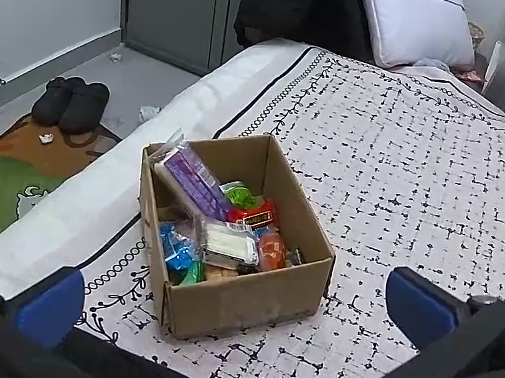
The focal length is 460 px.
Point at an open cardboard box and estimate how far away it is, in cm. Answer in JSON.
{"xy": [241, 302], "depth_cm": 38.8}
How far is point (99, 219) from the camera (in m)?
0.525
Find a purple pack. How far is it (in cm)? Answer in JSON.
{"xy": [193, 181], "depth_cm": 48.4}
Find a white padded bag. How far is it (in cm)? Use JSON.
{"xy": [416, 0], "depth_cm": 88.8}
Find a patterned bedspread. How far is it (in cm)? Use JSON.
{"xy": [458, 194], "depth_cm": 60.8}
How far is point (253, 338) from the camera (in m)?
0.427
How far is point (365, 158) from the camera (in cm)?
66.0
